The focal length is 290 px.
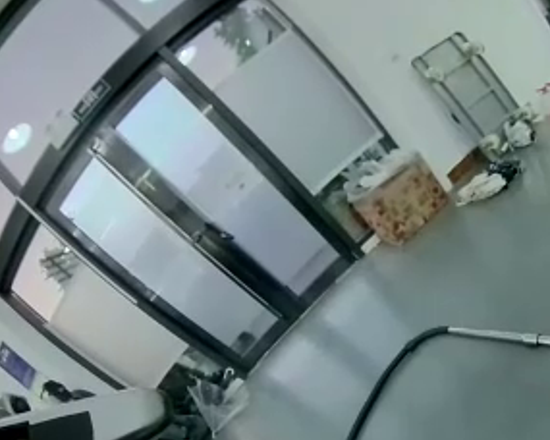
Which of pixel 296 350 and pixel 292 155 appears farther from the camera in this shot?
pixel 292 155

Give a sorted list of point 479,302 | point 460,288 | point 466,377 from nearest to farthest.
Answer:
1. point 466,377
2. point 479,302
3. point 460,288

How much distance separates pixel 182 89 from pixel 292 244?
1627 millimetres

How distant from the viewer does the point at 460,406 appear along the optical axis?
28.70 inches

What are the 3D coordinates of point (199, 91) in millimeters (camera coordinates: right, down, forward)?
(-648, -1072, 2654)

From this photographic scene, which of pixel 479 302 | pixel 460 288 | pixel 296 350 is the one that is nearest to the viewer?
pixel 479 302

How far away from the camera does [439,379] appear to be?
2.982 feet

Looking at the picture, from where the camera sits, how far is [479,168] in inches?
90.51

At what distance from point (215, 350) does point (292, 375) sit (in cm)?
105.6

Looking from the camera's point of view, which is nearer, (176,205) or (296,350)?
(296,350)

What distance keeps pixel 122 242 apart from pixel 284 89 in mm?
1890

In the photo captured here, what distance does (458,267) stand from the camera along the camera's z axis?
143.0 cm

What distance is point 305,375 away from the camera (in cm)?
179.2

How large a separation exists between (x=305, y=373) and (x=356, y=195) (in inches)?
57.09

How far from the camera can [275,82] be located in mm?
2744

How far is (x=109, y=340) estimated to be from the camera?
276.7cm

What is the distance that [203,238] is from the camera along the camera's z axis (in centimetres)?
272.3

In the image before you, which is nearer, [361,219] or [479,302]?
[479,302]

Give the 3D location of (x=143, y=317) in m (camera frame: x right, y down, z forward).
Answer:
(-1.277, 0.824, 2.757)

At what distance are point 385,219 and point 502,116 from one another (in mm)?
1538

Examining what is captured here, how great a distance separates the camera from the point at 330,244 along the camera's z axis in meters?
2.750

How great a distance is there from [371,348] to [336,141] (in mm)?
1949

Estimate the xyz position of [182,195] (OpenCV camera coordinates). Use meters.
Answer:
(-0.785, -0.221, 2.715)
